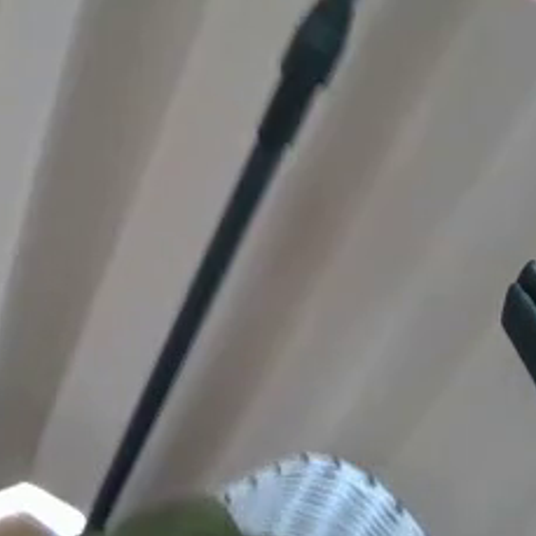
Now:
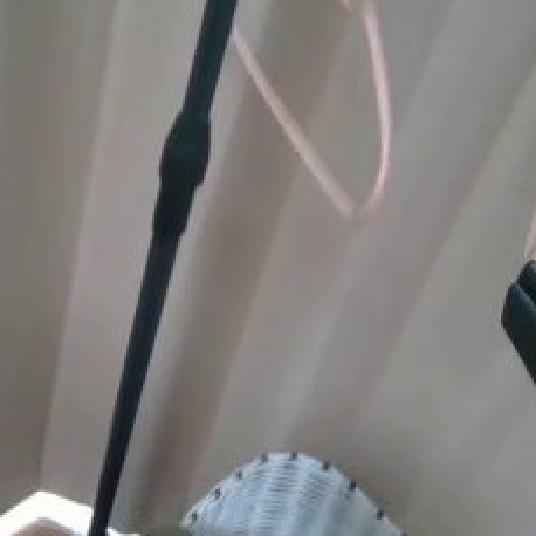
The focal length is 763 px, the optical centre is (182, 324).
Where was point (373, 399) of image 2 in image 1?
[418, 429]
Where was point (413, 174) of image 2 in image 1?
[519, 167]
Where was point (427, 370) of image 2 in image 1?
[484, 405]
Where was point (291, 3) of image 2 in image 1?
out of view
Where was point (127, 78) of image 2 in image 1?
[233, 5]
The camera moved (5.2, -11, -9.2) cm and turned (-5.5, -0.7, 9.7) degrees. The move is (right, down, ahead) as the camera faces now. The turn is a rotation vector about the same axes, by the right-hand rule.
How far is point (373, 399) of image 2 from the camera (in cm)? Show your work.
Same point in image 1: (418, 429)
Lens distortion: small
Corrected for the turn = (418, 429) rotated by (5.5, 0.7, -9.7) degrees = (435, 314)
Parallax in y = 314 - 399 = -85 px
Pixels from centre = 314 - 324 = -10 px
Depth = (focal length * move down - pixels from centre * move ahead) / parallax = (763 * (-11) - (-10) * (-9.2)) / (-85) = (-8393 - 92) / (-85) = -8485 / (-85) = 99.8 cm
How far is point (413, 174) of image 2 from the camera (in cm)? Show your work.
Same point in image 1: (519, 167)
Lens distortion: small
Corrected for the turn = (519, 167) rotated by (5.5, 0.7, -9.7) degrees = (501, 30)
Parallax in y = 30 - 174 = -144 px
Pixels from centre = 30 - 324 = -294 px
Depth = (focal length * move down - pixels from centre * move ahead) / parallax = (763 * (-11) - (-294) * (-9.2)) / (-144) = (-8393 - 2704.8) / (-144) = -11097.8 / (-144) = 77.1 cm
